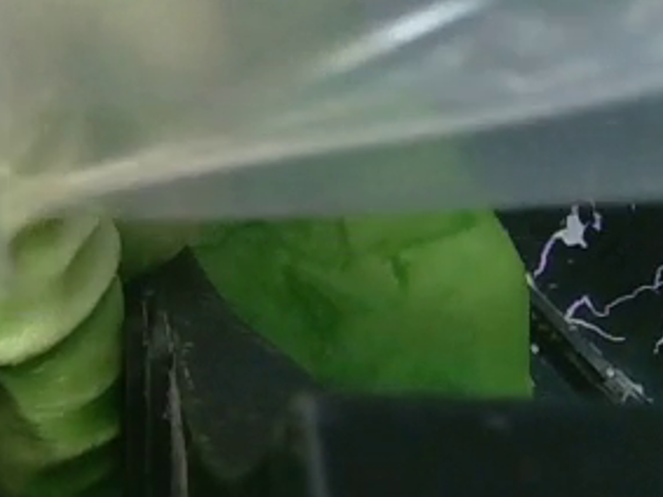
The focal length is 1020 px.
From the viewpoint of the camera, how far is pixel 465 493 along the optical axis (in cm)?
3.5

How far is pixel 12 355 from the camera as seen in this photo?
97 mm

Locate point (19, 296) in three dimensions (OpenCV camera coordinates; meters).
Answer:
(-0.030, 0.005, 0.096)

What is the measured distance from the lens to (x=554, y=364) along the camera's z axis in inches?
13.18

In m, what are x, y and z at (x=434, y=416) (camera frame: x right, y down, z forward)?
(0.003, 0.005, 0.036)

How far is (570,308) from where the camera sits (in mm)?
328

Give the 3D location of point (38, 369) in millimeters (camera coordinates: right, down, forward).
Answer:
(-29, 12, 100)

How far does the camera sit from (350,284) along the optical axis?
0.140 m

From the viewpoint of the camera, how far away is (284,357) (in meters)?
0.097

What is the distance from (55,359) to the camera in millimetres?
100

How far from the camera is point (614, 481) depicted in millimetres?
36

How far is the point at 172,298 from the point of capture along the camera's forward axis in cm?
11.1
